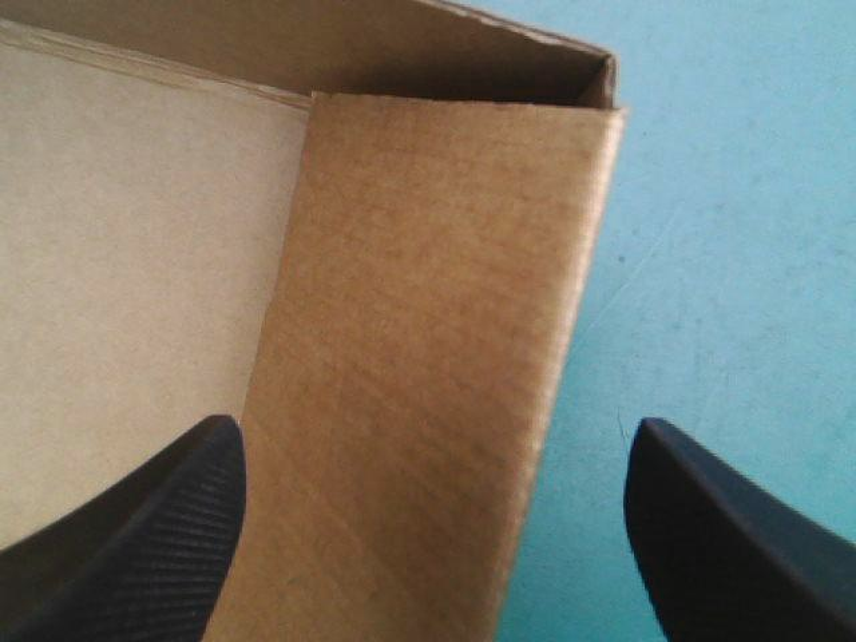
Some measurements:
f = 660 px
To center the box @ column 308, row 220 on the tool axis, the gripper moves 3.5 cm to the left and 2.5 cm up.
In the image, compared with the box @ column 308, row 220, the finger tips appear lower.
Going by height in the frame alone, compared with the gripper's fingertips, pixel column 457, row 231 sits higher.
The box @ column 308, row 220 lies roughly 9.1 cm from the fingertips.
